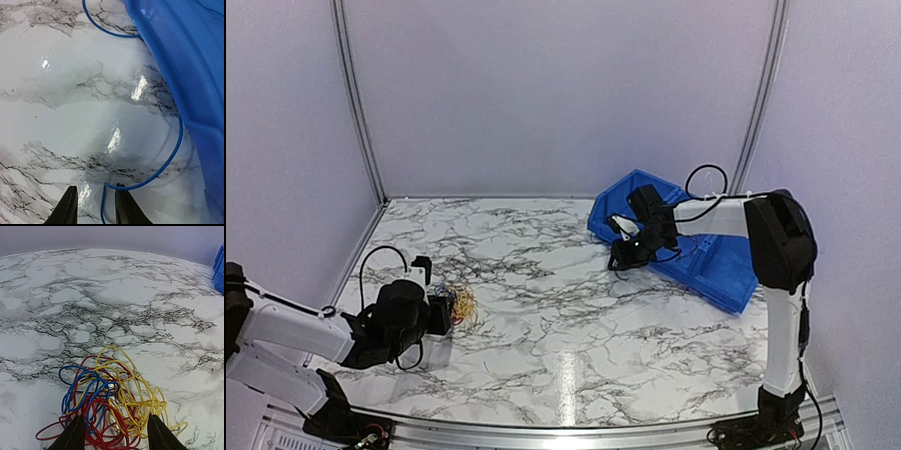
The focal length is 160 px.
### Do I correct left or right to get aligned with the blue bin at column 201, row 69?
right

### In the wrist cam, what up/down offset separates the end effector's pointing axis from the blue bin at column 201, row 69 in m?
0.080 up

